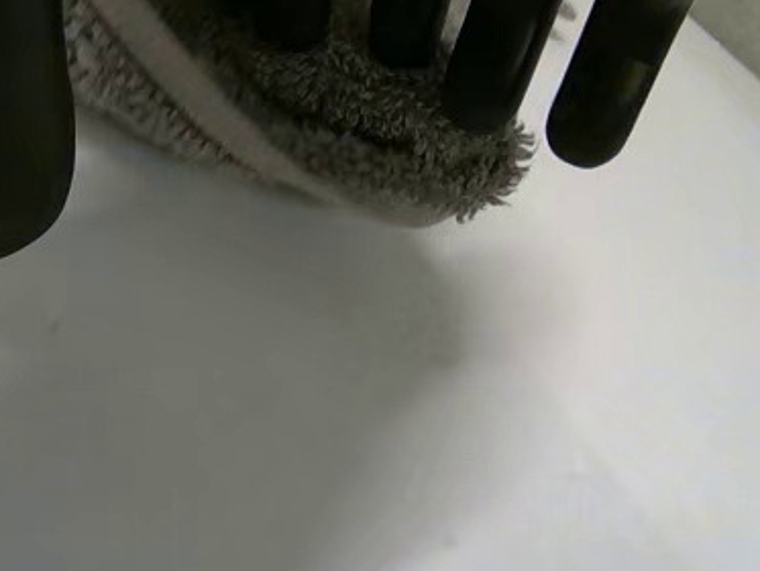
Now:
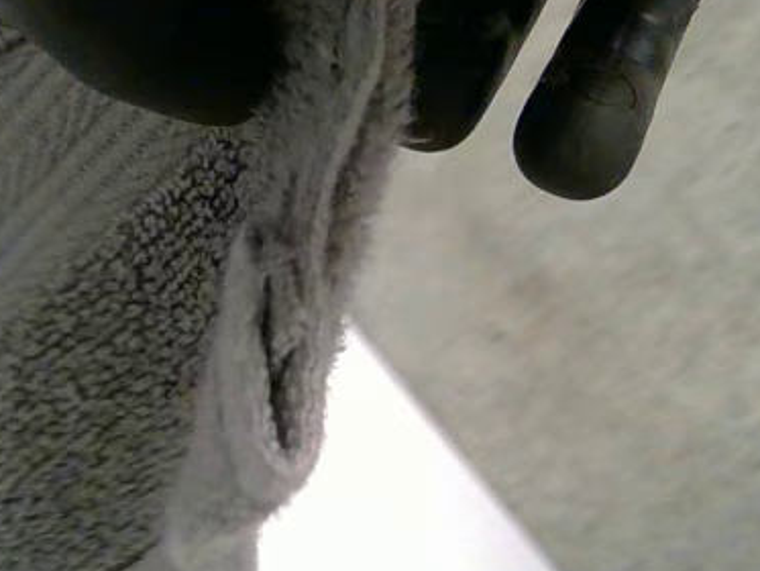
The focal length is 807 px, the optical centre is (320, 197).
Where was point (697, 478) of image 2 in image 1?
out of view
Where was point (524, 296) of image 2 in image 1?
out of view
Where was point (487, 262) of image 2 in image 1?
out of view
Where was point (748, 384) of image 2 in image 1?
out of view
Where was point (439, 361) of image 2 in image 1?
out of view
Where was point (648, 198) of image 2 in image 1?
out of view
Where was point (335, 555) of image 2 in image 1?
out of view
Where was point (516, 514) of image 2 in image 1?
out of view
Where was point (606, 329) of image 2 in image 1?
out of view
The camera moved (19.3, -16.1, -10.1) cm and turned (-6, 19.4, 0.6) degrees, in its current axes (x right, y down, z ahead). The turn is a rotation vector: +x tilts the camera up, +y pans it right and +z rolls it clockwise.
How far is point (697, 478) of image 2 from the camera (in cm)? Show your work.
In image 1: out of view, so can't triangulate
Depth by eye ≈ 67.6 cm
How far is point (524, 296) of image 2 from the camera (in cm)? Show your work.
In image 1: out of view, so can't triangulate
Depth by eye ≈ 70.6 cm
